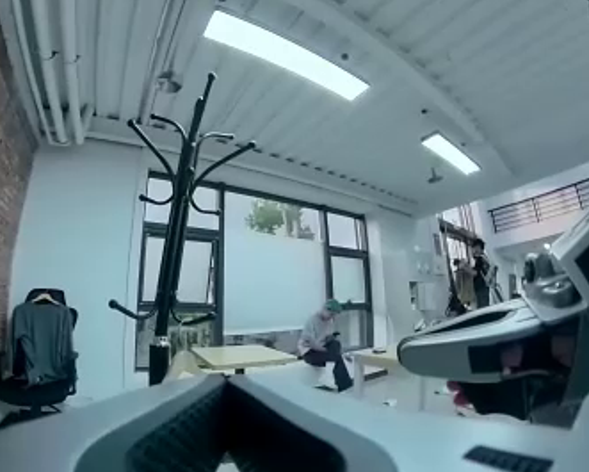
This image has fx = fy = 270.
Nearer to camera: the coat rack located at (175, 243), or the point at (385, 316)? -> coat rack located at (175, 243)
Checking: how far is the coat rack located at (175, 243) from the point at (150, 262)? I need it in m. Roughly is fine. Number only. -> 2.1
Tell me the distance from the camera to the point at (397, 61). I need it in m. Roughly is fine. Number only. -> 1.8
Can you see whether the point at (25, 91) or the point at (242, 191) is farther from the camera? -> point at (242, 191)
